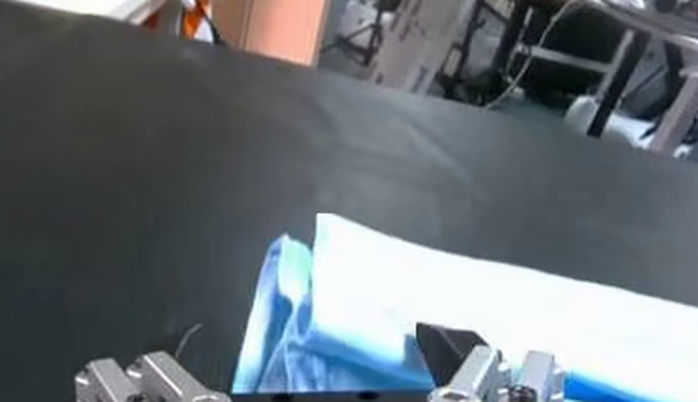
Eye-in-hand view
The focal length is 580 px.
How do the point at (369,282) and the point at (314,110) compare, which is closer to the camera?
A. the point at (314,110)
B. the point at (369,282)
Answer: B
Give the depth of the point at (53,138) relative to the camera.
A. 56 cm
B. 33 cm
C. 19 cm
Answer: B
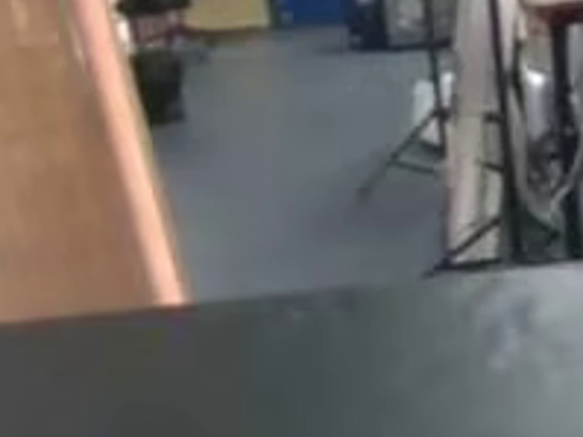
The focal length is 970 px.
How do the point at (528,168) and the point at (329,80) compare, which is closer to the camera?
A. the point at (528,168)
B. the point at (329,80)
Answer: A
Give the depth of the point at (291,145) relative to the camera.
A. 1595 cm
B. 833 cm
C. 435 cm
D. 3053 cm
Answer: C
